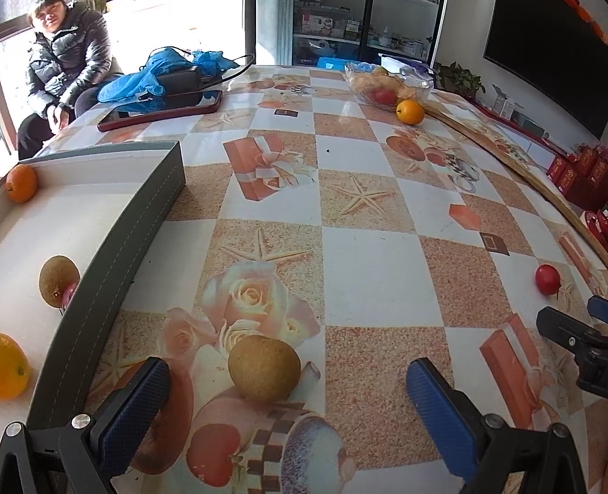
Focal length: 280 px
What's the distance from my viewpoint to the tablet at [159, 111]?
~278 millimeters
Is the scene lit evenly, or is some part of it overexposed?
The window area at the upper left is overexposed, while the rest is reasonably clear.
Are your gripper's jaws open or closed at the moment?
The gripper is open, with its two fingers spread apart.
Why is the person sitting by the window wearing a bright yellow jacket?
The person's jacket is actually dark, not bright yellow.
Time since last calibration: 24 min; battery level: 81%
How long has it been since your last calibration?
24 minutes
